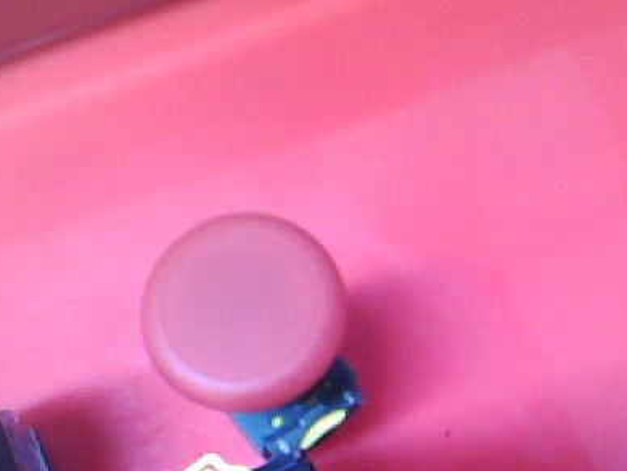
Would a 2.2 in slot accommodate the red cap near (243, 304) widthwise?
Yes.
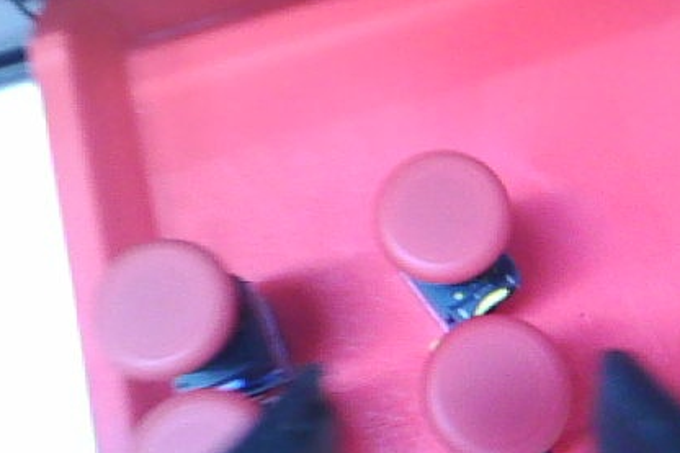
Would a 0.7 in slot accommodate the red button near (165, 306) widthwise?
No.
